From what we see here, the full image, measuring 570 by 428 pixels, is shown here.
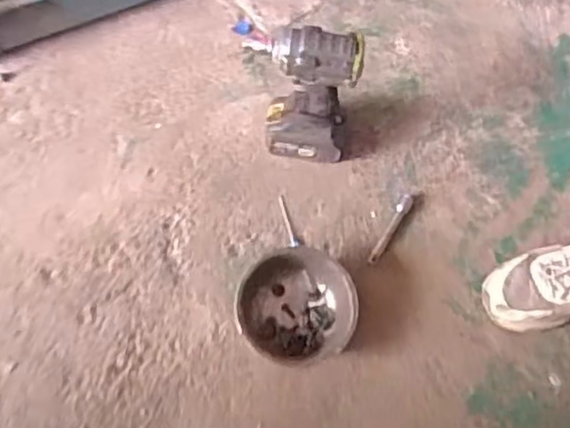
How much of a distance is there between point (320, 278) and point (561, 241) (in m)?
0.39

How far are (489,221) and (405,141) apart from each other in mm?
186

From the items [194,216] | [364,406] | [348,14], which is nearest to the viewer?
[364,406]

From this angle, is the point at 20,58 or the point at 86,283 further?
the point at 20,58

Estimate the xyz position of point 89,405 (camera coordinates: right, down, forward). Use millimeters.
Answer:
(-269, 263, 916)

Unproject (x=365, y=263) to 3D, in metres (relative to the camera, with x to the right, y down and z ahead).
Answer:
(0.122, 0.076, 1.013)

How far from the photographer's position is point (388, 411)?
935 mm

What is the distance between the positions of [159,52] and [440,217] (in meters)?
0.55

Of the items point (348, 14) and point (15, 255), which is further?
point (348, 14)

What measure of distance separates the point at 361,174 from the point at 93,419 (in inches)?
21.23

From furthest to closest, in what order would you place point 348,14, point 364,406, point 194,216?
point 348,14, point 194,216, point 364,406

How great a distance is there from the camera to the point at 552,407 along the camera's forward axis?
37.38 inches

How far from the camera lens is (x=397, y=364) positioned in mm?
962

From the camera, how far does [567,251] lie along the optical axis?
38.01 inches

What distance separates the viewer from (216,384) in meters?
0.94

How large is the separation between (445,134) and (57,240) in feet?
2.12

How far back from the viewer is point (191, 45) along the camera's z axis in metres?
1.15

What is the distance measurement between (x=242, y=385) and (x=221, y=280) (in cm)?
15.6

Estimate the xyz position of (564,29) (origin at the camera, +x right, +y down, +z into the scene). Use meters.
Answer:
(0.504, -0.332, 1.202)

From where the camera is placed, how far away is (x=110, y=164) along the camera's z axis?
3.470ft

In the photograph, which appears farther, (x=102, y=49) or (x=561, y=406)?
(x=102, y=49)

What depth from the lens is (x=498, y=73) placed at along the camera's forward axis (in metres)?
1.17

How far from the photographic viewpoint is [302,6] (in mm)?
1183
